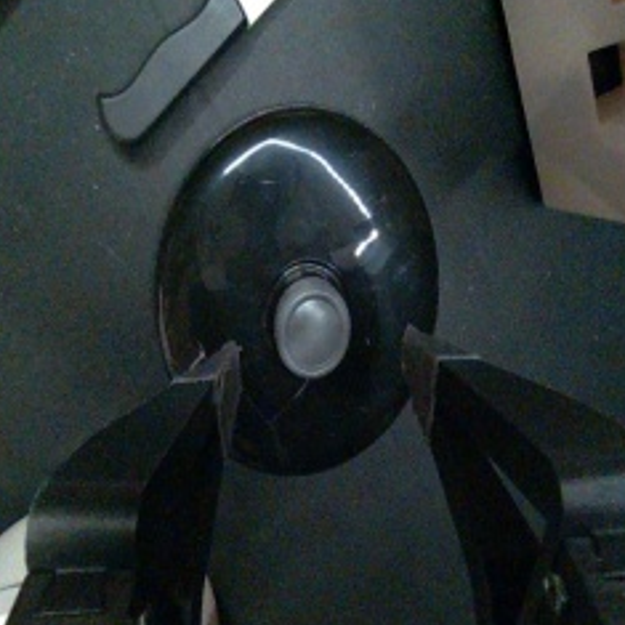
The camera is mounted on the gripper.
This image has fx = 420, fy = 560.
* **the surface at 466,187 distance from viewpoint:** 16.9 cm
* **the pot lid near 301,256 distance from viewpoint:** 14.1 cm
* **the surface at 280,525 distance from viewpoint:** 19.2 cm
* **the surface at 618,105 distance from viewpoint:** 12.6 cm
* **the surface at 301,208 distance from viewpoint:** 14.0 cm
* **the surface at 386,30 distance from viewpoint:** 15.1 cm
